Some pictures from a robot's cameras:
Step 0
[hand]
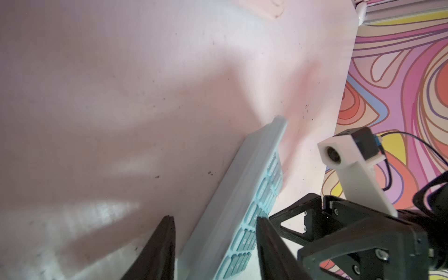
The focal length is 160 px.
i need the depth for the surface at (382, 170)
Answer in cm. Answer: 48.8
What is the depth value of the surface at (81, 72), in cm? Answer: 5.7
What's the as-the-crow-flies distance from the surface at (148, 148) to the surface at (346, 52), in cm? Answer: 49.0
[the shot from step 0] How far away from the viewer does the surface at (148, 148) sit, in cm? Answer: 8.2
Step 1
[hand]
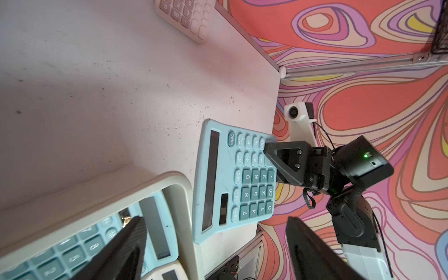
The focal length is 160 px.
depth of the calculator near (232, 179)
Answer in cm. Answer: 19.8
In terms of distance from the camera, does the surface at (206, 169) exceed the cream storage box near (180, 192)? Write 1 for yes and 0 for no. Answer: 0
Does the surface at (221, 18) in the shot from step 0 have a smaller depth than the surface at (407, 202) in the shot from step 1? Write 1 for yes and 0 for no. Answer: 1
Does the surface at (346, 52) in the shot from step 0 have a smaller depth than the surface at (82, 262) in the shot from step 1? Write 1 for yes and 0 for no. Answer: 0
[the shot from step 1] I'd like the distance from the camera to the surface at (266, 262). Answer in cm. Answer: 75.5
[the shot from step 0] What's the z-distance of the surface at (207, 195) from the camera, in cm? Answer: 12.4
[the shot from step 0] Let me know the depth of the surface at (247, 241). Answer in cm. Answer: 11.7
